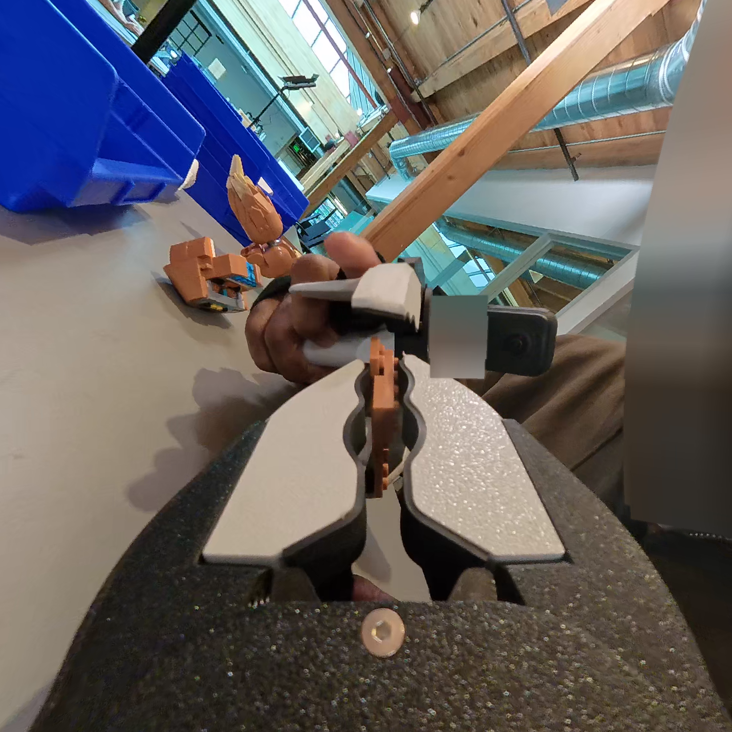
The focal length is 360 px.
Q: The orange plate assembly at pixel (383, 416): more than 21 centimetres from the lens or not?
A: no
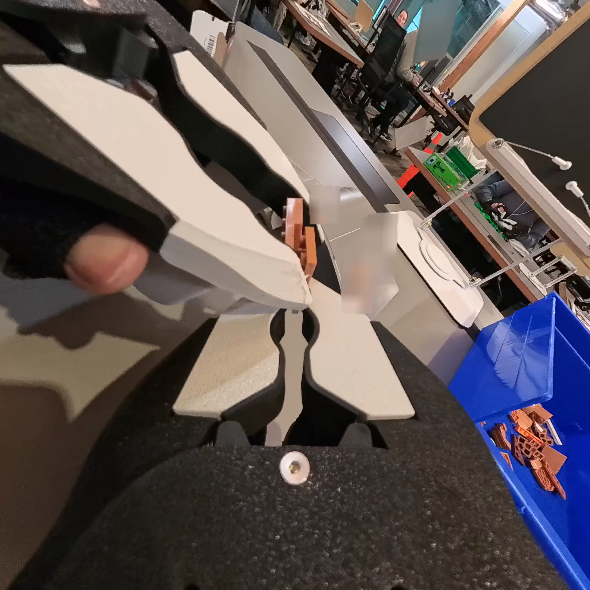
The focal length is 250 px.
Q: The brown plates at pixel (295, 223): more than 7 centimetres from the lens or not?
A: yes
